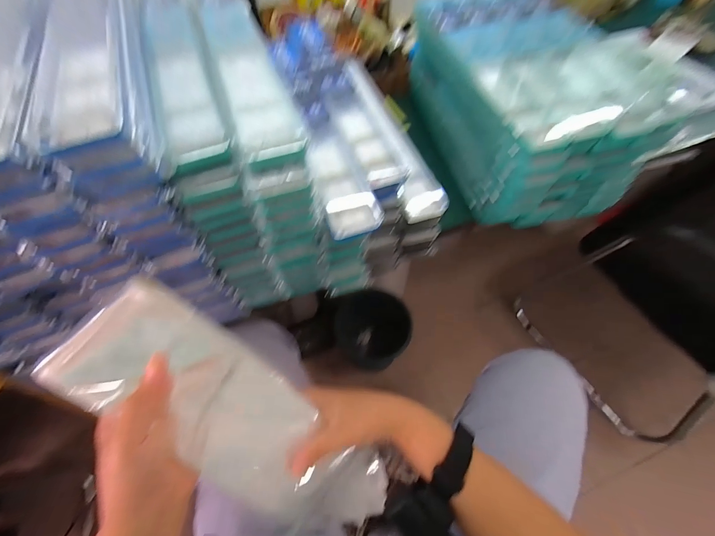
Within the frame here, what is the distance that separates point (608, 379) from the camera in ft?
3.089

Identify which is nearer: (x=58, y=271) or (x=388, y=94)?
(x=58, y=271)

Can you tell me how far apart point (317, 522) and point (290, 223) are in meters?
0.323

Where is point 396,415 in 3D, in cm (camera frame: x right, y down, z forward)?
(4.0, 15.2, 31.7)

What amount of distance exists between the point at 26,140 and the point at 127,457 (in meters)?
0.225

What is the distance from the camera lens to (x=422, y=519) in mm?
285

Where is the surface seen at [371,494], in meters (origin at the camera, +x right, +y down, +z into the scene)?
(0.015, 0.241, 0.328)

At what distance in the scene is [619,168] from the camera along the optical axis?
0.462 metres

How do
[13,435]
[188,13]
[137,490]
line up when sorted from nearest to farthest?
[137,490] → [188,13] → [13,435]

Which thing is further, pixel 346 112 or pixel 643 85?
pixel 643 85

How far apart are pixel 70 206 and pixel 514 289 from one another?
1326 mm

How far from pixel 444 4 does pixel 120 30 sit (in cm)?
53.4

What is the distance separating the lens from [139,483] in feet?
0.739

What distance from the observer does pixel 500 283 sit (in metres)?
1.286

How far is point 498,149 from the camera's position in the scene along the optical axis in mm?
434

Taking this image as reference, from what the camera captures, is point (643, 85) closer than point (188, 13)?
No

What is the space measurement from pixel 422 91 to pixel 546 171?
1.185 ft

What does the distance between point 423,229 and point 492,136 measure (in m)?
0.169

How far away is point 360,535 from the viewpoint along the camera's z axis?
1.031 ft

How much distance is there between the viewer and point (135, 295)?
0.776 ft

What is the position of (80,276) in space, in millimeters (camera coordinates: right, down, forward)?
(-268, 8, 299)

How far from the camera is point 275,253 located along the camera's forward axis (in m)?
0.351

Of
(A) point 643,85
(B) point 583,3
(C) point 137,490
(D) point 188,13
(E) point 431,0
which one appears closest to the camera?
(C) point 137,490
